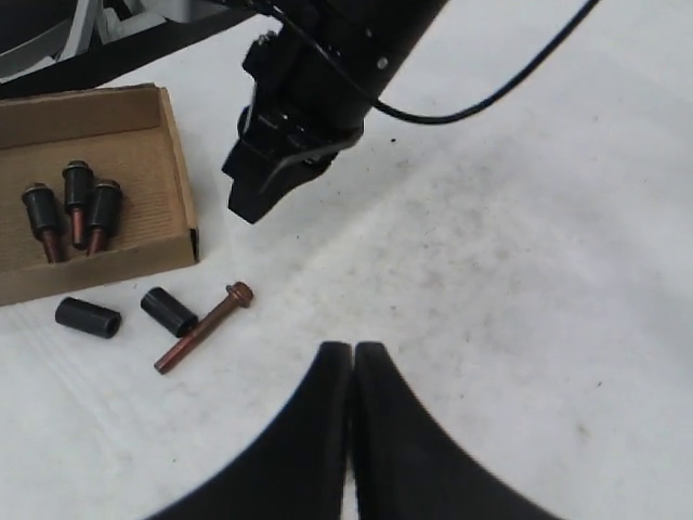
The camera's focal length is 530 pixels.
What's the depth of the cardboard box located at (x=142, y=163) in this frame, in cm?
43.1
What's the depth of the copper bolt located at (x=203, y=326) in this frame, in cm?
33.5
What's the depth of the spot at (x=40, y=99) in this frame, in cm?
41.4
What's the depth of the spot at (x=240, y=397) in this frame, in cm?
31.9
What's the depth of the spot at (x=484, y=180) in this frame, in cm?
45.1
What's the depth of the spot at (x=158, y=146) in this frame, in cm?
44.4
